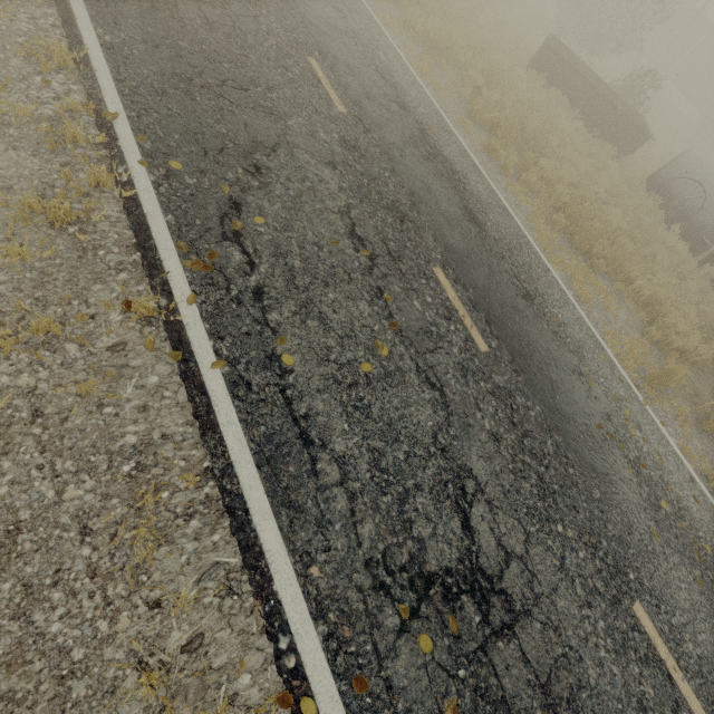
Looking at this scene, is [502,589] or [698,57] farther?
[698,57]

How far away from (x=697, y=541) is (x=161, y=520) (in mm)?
7424

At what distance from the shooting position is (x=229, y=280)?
3910 millimetres

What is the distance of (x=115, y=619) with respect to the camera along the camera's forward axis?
2.49 meters

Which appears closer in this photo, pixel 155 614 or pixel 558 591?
pixel 155 614

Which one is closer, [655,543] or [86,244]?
[86,244]

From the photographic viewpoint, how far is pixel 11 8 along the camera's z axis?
14.6 feet

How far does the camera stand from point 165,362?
11.0 feet

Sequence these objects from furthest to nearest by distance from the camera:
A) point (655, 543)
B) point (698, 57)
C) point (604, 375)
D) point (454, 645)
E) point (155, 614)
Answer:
point (698, 57), point (604, 375), point (655, 543), point (454, 645), point (155, 614)

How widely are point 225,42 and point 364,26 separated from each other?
200 inches

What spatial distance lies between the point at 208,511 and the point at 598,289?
940cm

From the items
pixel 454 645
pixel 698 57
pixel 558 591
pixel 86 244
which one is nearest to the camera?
pixel 454 645

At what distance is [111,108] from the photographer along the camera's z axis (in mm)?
4301

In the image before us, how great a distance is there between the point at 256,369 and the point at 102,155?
123 inches

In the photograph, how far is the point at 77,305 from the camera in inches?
130

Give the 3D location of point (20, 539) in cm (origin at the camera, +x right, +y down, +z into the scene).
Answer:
(-232, 126, 246)

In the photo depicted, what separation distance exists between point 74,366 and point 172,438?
40.7 inches

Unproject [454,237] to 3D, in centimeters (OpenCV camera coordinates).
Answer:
(171, -210, 624)

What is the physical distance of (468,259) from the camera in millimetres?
6105

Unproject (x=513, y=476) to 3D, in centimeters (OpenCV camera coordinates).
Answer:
(190, 146, 434)

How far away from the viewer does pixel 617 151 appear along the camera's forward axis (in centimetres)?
1558

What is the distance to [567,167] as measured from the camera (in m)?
10.7
